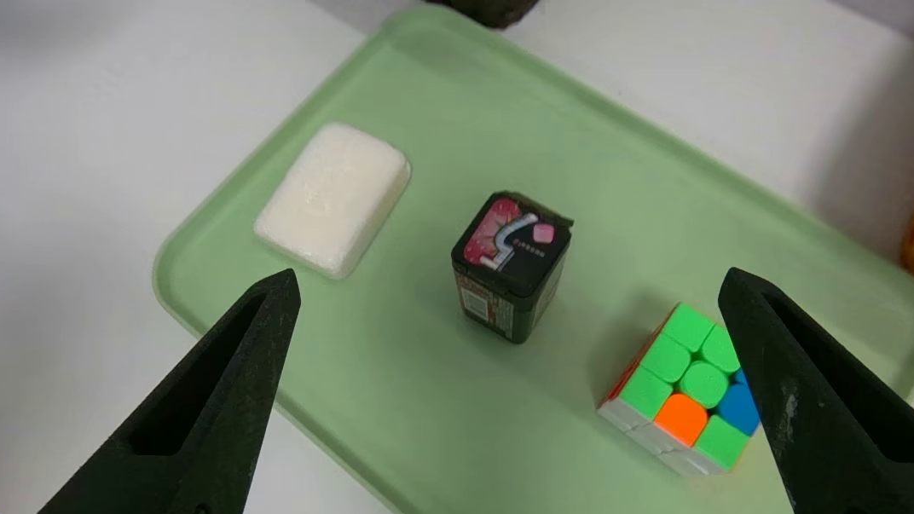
Would the puzzle cube at pixel <685, 388> appear on the left or right if this photo were shown unmirrored? right
Which of the puzzle cube at pixel <685, 388> or the white soap-like bar would a wiper moving downward from the image's top border reach sooner? the white soap-like bar
If you cropped inward from the left edge of this photo, which would be cut off first, the puzzle cube at pixel <685, 388> or the white soap-like bar? the white soap-like bar
